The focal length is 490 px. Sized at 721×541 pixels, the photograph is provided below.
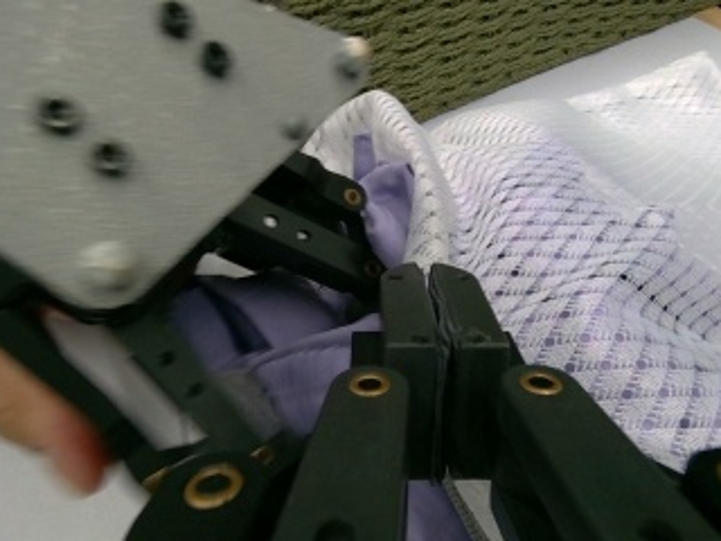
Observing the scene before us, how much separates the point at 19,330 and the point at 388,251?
94mm

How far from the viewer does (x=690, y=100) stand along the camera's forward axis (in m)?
0.29

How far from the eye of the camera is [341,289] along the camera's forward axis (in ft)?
0.50

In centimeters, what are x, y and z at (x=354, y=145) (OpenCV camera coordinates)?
(-0.2, -4.6, 18.1)

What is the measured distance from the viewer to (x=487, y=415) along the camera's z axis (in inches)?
3.59

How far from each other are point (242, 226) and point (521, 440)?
0.08 m

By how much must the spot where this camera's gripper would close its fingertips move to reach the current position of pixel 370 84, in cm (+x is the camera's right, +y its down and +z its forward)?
(-0.9, -9.9, 13.0)

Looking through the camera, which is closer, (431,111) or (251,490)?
(251,490)

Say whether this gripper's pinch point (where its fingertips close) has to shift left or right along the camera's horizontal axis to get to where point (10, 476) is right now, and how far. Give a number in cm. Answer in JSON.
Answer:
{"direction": "left", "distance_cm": 13.4}

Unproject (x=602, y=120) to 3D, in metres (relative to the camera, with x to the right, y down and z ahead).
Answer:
(0.143, -0.088, 0.281)

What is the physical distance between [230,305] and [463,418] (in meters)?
0.08

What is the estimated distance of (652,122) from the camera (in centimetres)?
28.0

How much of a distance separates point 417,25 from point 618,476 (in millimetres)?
225

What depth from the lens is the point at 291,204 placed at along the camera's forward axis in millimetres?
156

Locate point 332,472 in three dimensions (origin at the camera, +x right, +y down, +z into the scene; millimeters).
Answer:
(-4, 27, 65)

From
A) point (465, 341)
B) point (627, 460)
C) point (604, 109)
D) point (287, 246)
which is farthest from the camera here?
point (604, 109)

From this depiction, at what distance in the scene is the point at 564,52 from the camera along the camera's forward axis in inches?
11.98

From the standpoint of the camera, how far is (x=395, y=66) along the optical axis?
243 mm

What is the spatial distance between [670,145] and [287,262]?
0.798 feet

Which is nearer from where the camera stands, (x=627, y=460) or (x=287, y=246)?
(x=627, y=460)

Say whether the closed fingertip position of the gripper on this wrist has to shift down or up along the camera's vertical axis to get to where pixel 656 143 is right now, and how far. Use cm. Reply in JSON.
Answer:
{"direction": "up", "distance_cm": 7.9}

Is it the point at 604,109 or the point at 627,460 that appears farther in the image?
the point at 604,109

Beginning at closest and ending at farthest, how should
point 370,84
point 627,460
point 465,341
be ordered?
point 627,460 → point 465,341 → point 370,84

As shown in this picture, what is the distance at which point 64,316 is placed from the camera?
0.09 metres

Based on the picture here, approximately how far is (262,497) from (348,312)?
0.09m

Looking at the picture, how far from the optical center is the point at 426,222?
0.485 ft

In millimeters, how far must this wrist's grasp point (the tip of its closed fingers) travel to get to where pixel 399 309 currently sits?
10
